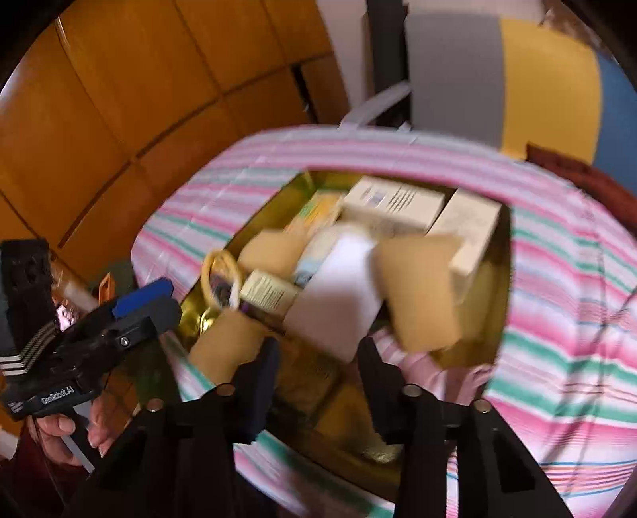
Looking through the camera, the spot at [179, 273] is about fourteen inches away.
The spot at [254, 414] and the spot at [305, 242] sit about eight inches from each other.
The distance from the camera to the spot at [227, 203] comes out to seventeen inches.
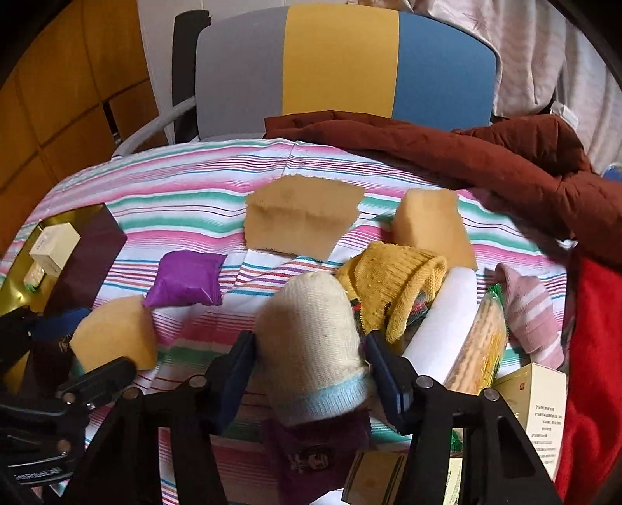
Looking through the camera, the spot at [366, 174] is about ten inches away.
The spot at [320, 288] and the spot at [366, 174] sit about eight inches from each other.
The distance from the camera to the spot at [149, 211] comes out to nine inches.
